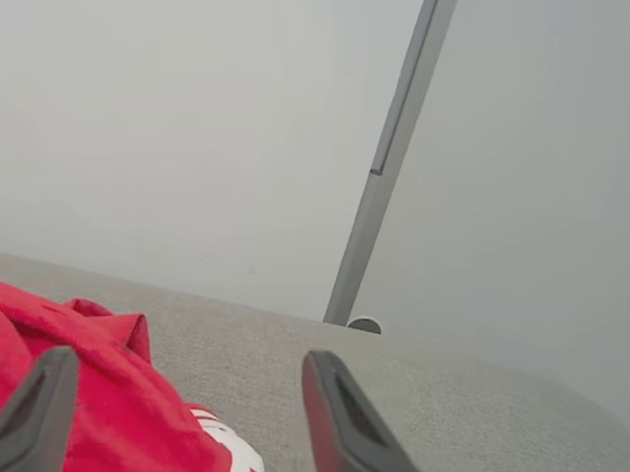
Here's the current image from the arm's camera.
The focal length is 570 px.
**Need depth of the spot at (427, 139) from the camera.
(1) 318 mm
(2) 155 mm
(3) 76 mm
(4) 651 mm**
4

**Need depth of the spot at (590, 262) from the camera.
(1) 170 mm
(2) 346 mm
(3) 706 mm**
3

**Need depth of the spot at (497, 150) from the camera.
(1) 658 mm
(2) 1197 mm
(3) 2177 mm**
1

